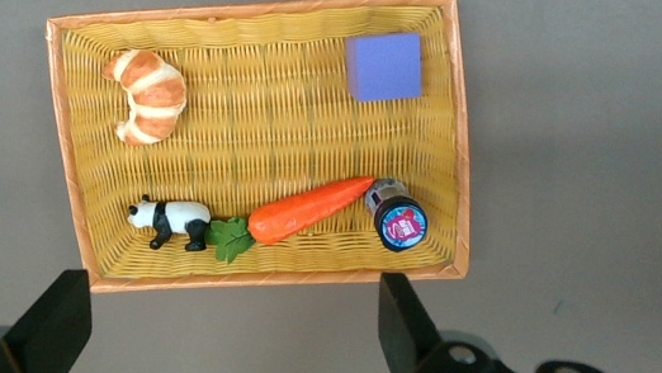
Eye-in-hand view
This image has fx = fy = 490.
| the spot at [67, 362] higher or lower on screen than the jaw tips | lower |
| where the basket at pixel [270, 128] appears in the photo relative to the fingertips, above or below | above |
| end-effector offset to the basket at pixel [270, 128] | 2 cm to the right, 2 cm up, 38 cm forward |
